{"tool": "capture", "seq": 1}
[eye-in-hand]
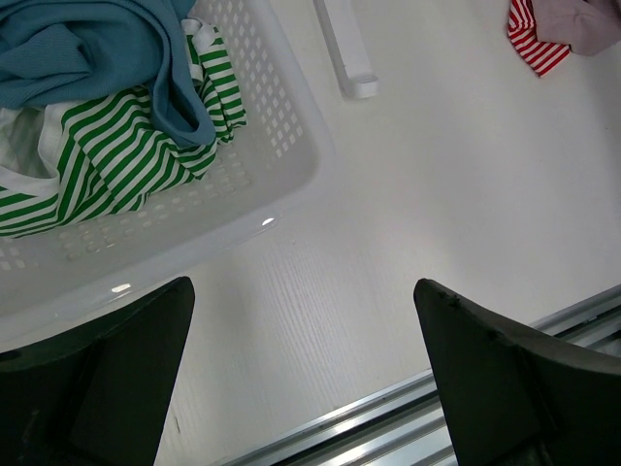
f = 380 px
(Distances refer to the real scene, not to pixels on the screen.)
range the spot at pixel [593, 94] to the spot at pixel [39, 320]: 0.622 meters
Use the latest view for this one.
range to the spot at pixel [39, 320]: 0.218 meters
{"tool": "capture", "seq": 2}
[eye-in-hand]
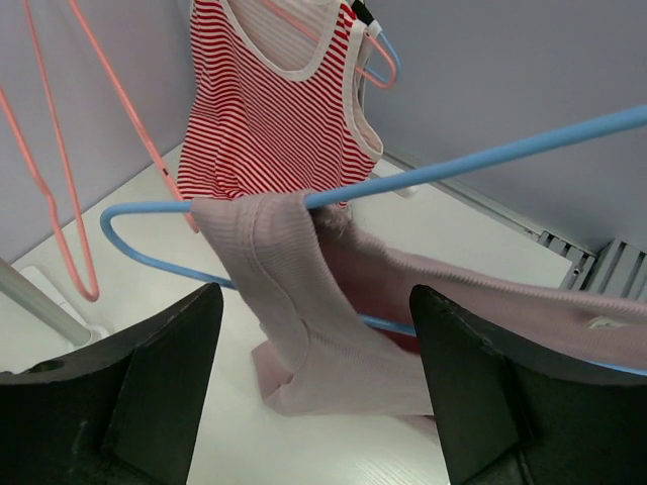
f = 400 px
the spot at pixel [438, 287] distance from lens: 0.154 meters
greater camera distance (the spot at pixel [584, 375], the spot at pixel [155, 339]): The spot at pixel [155, 339]
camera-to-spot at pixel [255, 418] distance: 0.502 meters
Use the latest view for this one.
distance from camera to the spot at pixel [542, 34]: 0.508 meters
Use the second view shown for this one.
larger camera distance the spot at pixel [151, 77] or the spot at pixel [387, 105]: The spot at pixel [387, 105]
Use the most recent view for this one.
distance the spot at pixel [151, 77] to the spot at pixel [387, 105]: 0.424 meters
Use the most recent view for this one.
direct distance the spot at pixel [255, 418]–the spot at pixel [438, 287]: 0.425 meters
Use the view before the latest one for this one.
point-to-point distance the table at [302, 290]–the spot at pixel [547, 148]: 0.343 meters
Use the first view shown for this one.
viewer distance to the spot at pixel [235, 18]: 0.291 meters
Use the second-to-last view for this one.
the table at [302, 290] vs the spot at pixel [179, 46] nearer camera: The spot at pixel [179, 46]
